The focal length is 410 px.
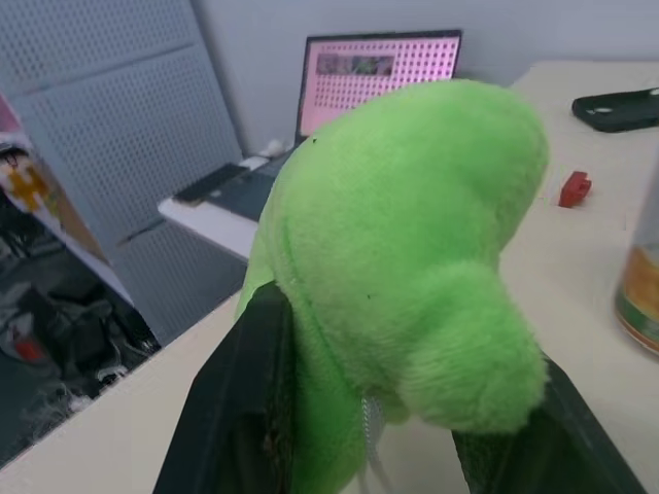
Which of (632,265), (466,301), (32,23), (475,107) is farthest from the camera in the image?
(32,23)

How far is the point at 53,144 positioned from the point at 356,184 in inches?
37.65

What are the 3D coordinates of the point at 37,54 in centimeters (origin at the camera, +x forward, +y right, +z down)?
(76.6, -55.4, -37.4)

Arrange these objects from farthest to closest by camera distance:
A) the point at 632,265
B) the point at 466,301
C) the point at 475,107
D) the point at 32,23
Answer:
the point at 32,23
the point at 632,265
the point at 475,107
the point at 466,301

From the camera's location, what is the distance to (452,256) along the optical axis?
2.75 inches

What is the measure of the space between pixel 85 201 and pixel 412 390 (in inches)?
39.25

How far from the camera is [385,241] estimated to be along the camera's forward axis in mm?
70

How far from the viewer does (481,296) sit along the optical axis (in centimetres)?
6.4

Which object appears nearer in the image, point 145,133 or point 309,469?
point 309,469

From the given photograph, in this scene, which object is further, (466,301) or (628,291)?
(628,291)

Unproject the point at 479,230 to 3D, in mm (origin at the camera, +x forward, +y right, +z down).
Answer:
(76, 28, -4)

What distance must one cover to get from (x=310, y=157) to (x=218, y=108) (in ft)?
3.331

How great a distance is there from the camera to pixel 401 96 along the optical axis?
0.088m

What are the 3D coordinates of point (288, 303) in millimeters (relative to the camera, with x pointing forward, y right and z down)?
(84, -8, 11)

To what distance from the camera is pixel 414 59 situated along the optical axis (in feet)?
2.284

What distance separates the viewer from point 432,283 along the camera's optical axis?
6.5 cm

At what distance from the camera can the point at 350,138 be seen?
8.2 cm

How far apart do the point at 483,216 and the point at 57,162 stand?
97.3cm

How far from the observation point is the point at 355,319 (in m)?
0.071

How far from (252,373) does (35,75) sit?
966 millimetres

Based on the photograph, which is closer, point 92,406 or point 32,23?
point 92,406

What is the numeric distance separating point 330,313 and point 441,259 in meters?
0.022

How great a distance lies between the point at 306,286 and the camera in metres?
0.080
